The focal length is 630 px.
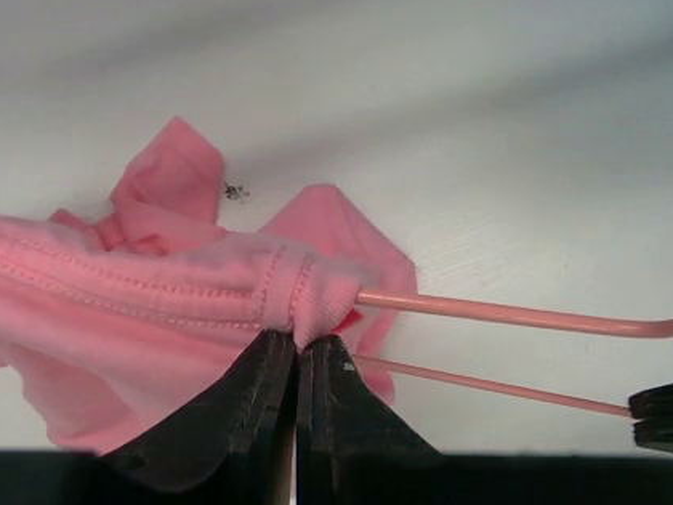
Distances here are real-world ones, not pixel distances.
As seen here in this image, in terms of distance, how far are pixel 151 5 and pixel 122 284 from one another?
1.269 feet

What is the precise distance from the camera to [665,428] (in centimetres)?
21.1

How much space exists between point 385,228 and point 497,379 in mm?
148

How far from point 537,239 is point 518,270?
1.21 inches

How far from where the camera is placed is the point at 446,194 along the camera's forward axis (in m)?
0.51

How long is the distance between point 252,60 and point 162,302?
0.36m

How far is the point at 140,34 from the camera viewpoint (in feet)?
1.64

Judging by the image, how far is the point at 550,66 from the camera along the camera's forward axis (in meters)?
0.54

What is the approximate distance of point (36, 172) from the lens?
47.2cm

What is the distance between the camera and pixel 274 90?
0.51 metres

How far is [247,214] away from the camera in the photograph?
48.8cm

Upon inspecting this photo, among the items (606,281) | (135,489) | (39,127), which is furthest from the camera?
(606,281)

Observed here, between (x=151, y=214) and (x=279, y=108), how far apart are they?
13.4 centimetres

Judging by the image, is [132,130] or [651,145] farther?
[651,145]

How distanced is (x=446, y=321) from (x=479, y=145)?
14.8cm

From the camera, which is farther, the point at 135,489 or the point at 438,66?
the point at 438,66

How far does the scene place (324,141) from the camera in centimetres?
50.5

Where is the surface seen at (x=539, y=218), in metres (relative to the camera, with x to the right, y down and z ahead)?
(0.166, -0.027, 0.517)

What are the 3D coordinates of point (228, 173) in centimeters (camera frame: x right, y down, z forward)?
(-8.5, -6.1, 49.1)

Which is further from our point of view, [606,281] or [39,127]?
[606,281]

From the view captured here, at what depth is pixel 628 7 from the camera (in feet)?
1.83

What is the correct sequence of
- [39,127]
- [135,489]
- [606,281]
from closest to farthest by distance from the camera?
[135,489] → [39,127] → [606,281]

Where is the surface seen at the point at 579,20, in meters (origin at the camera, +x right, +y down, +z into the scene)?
(0.210, -0.201, 0.550)
